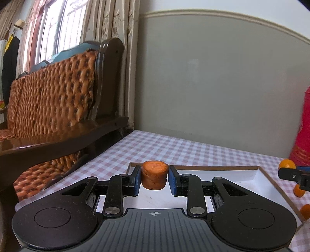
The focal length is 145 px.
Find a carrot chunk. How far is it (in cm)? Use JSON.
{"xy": [154, 175], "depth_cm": 13.1}
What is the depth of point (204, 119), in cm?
55.6
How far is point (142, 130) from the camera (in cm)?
68.0
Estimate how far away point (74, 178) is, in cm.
29.2
